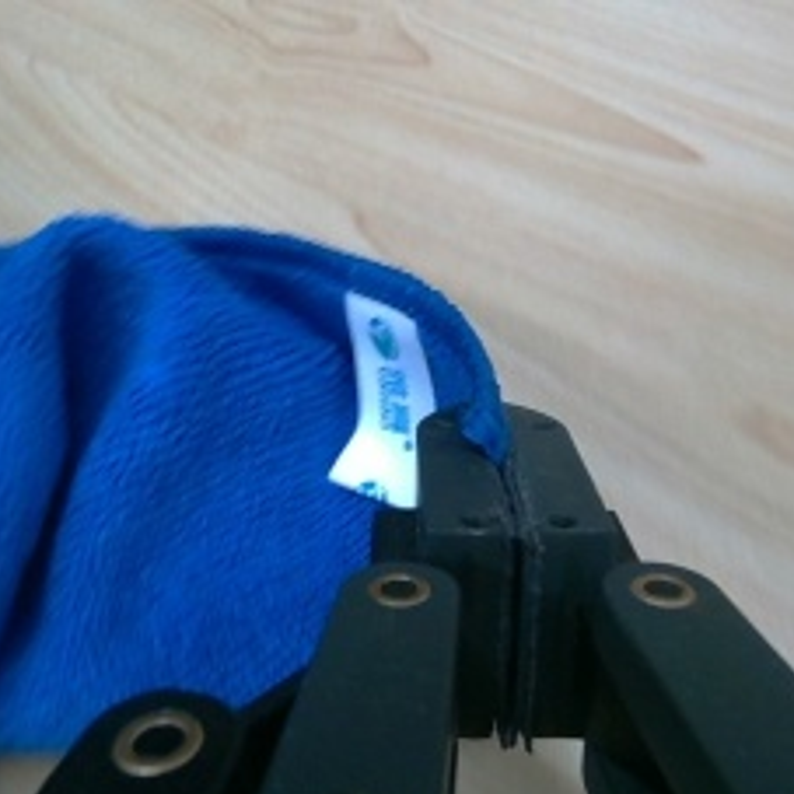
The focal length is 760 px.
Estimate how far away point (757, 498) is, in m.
0.127
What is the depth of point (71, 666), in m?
0.097
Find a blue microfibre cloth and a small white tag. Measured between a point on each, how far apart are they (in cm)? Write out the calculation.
Blue microfibre cloth: pixel (19, 526), depth ~ 11.2 cm
Small white tag: pixel (376, 466), depth ~ 11.1 cm
Difference across the image ~ 5.4 cm
Depth difference = 11.2 - 11.1 = 0.1 cm
Distance = sqrt(difference across the image**2 + depth difference**2) = sqrt(5.4**2 + 0.1**2) = 5.4 cm
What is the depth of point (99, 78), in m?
0.203
